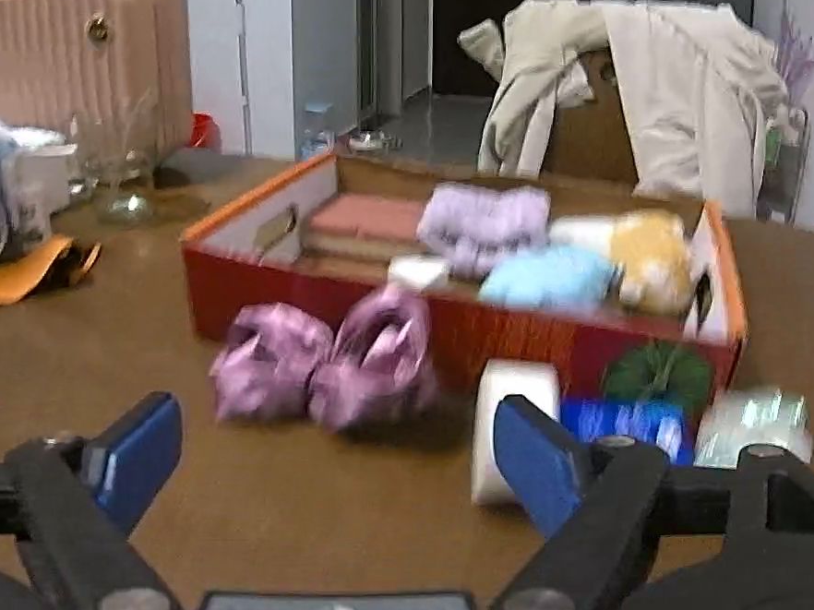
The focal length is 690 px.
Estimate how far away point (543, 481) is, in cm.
10.8
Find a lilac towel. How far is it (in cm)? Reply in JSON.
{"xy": [473, 225], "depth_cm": 49.8}
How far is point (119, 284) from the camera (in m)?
0.514
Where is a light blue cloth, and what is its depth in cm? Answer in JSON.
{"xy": [560, 276], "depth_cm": 41.6}
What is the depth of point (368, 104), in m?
4.088
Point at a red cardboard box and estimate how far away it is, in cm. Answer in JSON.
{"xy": [658, 351], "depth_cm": 31.0}
